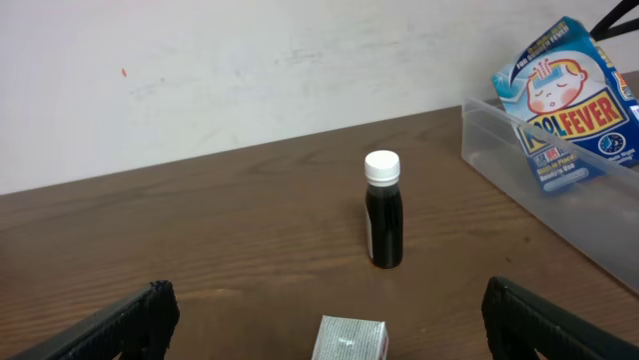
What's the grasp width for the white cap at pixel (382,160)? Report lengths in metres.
About 0.030 metres
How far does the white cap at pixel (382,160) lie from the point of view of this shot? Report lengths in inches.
About 10.9 inches
